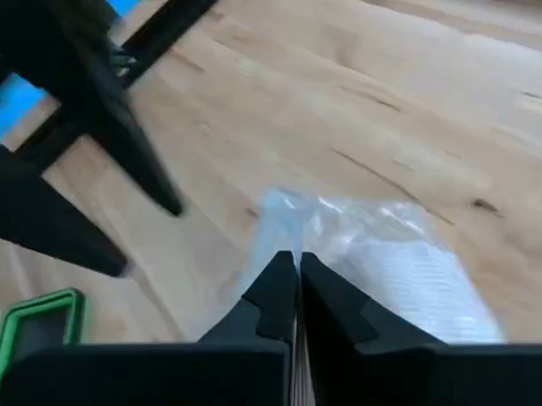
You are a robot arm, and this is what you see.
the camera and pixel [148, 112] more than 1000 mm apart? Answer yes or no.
No.
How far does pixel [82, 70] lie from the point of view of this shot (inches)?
3.8 in.
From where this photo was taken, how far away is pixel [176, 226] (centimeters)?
38.3 cm.
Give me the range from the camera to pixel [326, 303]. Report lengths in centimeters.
7.2 cm.
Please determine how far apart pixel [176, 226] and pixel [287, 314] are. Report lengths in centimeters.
33.1 cm.
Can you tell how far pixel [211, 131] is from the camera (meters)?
0.428 m.
